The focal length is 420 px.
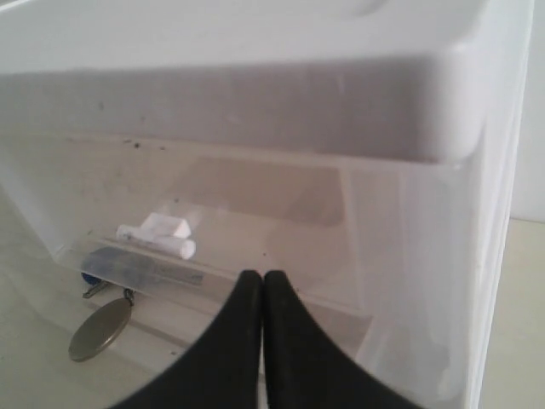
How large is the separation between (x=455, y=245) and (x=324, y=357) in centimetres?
3.8

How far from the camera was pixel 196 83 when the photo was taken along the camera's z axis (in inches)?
3.19

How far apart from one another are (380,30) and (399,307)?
2.83 inches

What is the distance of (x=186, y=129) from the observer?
0.293ft

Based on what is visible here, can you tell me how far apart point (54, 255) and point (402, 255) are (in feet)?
0.54

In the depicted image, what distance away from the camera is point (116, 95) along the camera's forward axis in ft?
0.32

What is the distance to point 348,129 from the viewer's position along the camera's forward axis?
0.07 m

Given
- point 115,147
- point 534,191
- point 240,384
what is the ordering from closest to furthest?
1. point 240,384
2. point 115,147
3. point 534,191

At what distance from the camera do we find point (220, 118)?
0.270 feet

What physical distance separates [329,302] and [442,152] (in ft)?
0.26

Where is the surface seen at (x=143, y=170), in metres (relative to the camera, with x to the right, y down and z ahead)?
(-0.039, -0.005, 0.129)

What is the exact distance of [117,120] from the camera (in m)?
0.10

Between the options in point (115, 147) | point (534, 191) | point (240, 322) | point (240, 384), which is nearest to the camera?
point (240, 384)

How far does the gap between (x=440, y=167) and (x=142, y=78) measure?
6.2cm

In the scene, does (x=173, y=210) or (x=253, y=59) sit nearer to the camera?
(x=253, y=59)

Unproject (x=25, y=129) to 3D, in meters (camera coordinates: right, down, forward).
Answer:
(-0.075, -0.018, 0.129)

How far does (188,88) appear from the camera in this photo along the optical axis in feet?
0.27

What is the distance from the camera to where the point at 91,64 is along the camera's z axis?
10.2 centimetres

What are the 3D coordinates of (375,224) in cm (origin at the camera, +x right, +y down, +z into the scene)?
(2.3, 0.8, 9.4)

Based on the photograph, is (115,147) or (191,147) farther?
(115,147)

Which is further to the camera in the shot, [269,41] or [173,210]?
[173,210]

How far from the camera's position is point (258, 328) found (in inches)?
3.40
